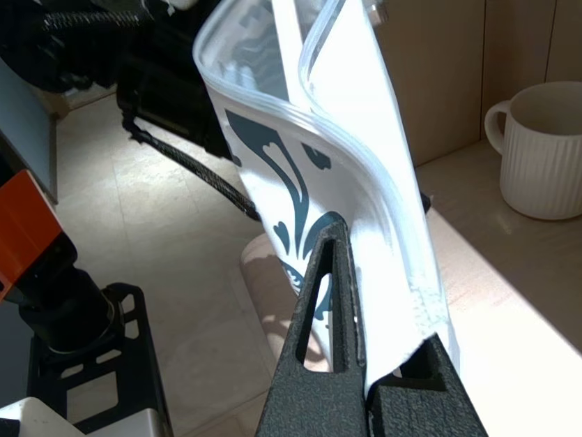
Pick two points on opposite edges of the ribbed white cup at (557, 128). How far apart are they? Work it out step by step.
Actual size ~ 12.5 cm
Edge pixels: (546, 83), (580, 213)
Size in the image = sqrt((580 - 546)**2 + (213 - 83)**2) = 134 px
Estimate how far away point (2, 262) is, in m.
0.445
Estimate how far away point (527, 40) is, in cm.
44.5
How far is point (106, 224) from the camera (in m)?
2.078
